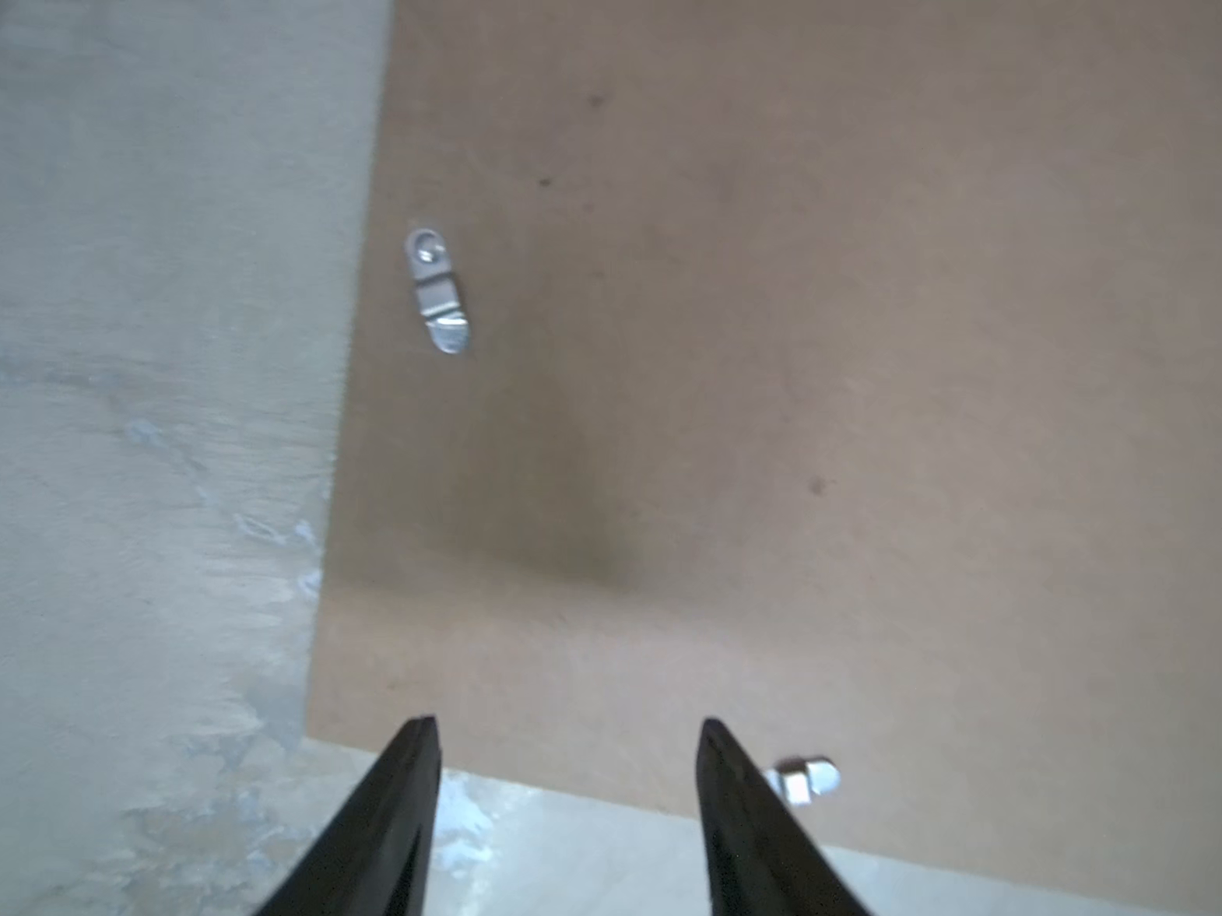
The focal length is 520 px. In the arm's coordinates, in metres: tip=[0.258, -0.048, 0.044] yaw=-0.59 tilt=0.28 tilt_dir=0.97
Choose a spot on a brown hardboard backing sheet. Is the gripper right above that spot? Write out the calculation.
Brown hardboard backing sheet: pixel (869, 455)
Spot straight below the gripper: (558, 643)
Error right in the image ≈ 0.071 m
Error up in the image ≈ 0.044 m
Image right, in the arm's axes = (cos(yaw), sin(yaw)) = (cos(-0.59), sin(-0.59)) = (0.831, -0.556)
Image up, in the arm's axes = (-sin(yaw), cos(yaw)) = (0.556, 0.831)
Move = error right * image right + error up * image up = 0.071 * (0.831, -0.556) + 0.044 * (0.556, 0.831) = (0.083, -0.003) m
Goal = tip + move = (0.258, -0.048) + (0.083, -0.003) = (0.341, -0.051) m
Length of the move = sqrt(0.083^2 + (-0.003)^2) = 0.083 m
Lined up (within 0.02 m)? 0.083 >= 0.02, so no
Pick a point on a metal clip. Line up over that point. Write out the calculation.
Metal clip: pixel (439, 303)
Spot straight below the gripper: (558, 643)
Error right in the image ≈ -0.025 m
Error up in the image ≈ 0.076 m
Image right, in the arm's axes = (cos(yaw), sin(yaw)) = (cos(-0.59), sin(-0.59)) = (0.831, -0.556)
Image up, in the arm's axes = (-sin(yaw), cos(yaw)) = (0.556, 0.831)
Move = error right * image right + error up * image up = -0.025 * (0.831, -0.556) + 0.076 * (0.556, 0.831) = (0.021, 0.077) m
Goal = tip + move = (0.258, -0.048) + (0.021, 0.077) = (0.279, 0.029) m
Length of the move = sqrt(0.021^2 + 0.077^2) = 0.080 m
Lined up before the move (within 0.02 m)? 0.080 >= 0.02, so no
